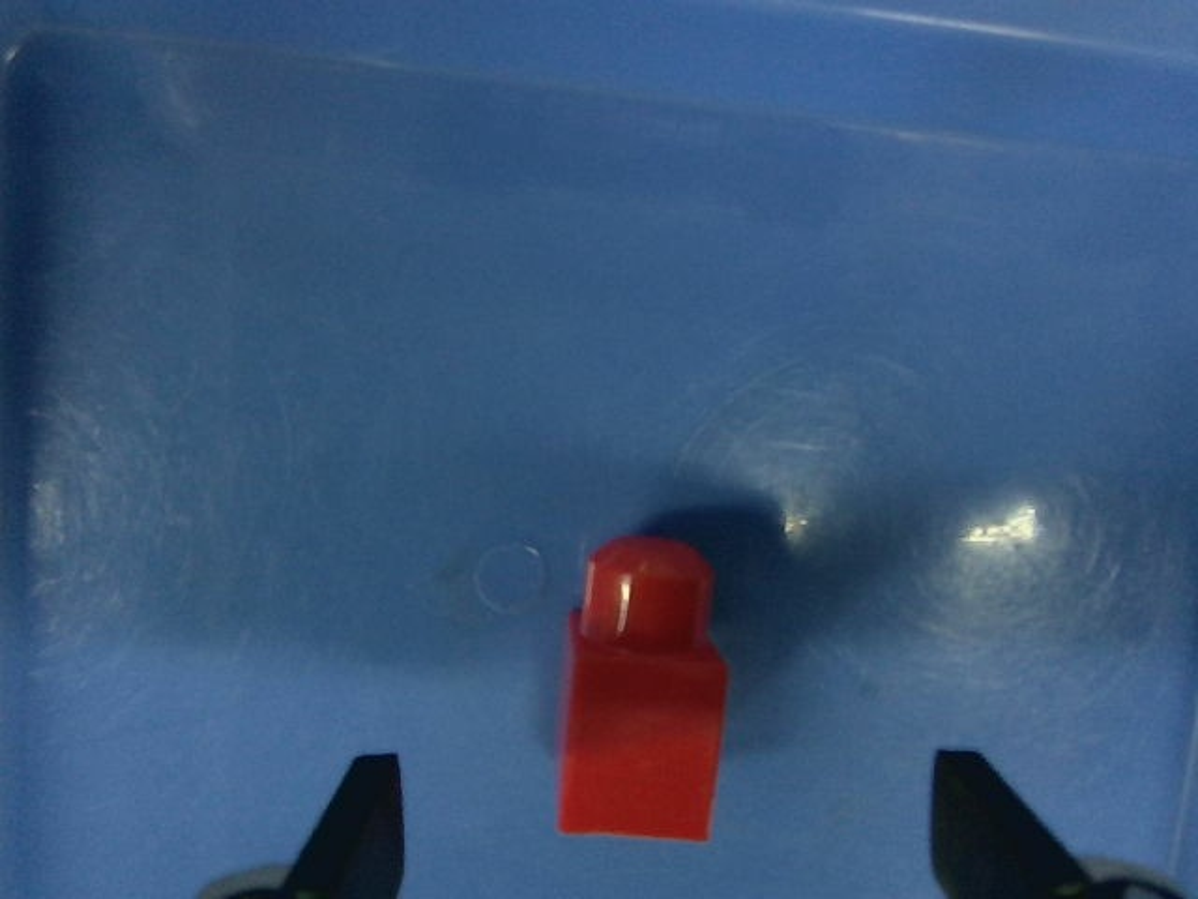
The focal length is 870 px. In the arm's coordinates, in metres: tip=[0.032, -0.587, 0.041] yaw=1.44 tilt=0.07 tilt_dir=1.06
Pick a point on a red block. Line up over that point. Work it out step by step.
Red block: at (642, 705)
Spot straight below the gripper: (662, 736)
Offset right in the picture ≈ -0.004 m
Offset up in the picture ≈ 0.007 m
Picture right, in the arm's axes = (cos(yaw), sin(yaw)) = (cos(1.44), sin(1.44)) = (0.130, 0.991)
Picture up, in the arm's axes = (-sin(yaw), cos(yaw)) = (-0.991, 0.130)
Move = offset right * picture right + offset up * picture up = -0.004 * (0.130, 0.991) + 0.007 * (-0.991, 0.130) = (-0.007, -0.003) m
Target = tip + move = (0.032, -0.587) + (-0.007, -0.003) = (0.025, -0.590) m
Length of the move = sqrt((-0.007)^2 + (-0.003)^2) = 0.008 m
Lined up already (within 0.02 m)? 0.008 < 0.02, so yes
